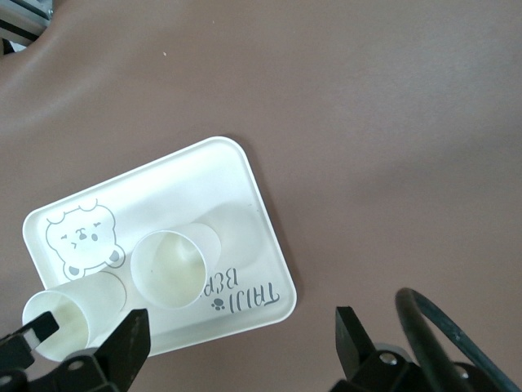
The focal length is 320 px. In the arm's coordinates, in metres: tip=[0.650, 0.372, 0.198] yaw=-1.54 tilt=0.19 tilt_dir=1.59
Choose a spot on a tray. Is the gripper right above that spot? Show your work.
Tray: pixel (204, 183)
Where the gripper would land: (284, 230)
Offset right in the picture ≈ -0.091 m
Offset up in the picture ≈ 0.054 m
Picture right, in the arm's axes = (cos(yaw), sin(yaw)) = (cos(-1.54), sin(-1.54)) = (0.031, -1.000)
Picture up, in the arm's axes = (-sin(yaw), cos(yaw)) = (1.000, 0.031)
Move = offset right × picture right + offset up × picture up = -0.091 × (0.031, -1.000) + 0.054 × (1.000, 0.031) = (0.051, 0.093) m
New position = tip + move = (0.650, 0.372) + (0.051, 0.093) = (0.701, 0.465) m
Distance to move = √(0.051² + 0.093²) = 0.106 m
Lined up (within 0.02 m)? 0.106 ≥ 0.02, so no
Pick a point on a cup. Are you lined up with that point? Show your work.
Cup: pixel (173, 260)
Where the gripper would land: (284, 230)
Offset right in the picture ≈ -0.127 m
Offset up in the picture ≈ -0.036 m
Picture right, in the arm's axes = (cos(yaw), sin(yaw)) = (cos(-1.54), sin(-1.54)) = (0.031, -1.000)
Picture up, in the arm's axes = (-sin(yaw), cos(yaw)) = (1.000, 0.031)
Move = offset right × picture right + offset up × picture up = -0.127 × (0.031, -1.000) + (-0.036) × (1.000, 0.031) = (-0.040, 0.126) m
New position = tip + move = (0.650, 0.372) + (-0.040, 0.126) = (0.610, 0.498) m
Distance to move = √((-0.040)² + 0.126²) = 0.132 m
Lined up (within 0.02 m)? 0.132 ≥ 0.02, so no
